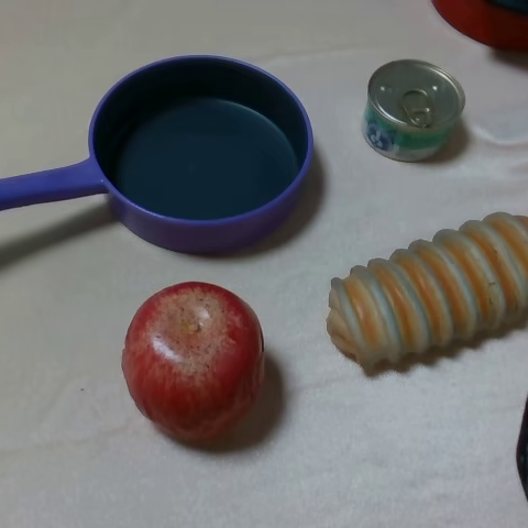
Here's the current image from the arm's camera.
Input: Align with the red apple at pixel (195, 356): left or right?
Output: left
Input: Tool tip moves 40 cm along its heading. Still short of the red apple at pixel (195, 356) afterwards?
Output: No.
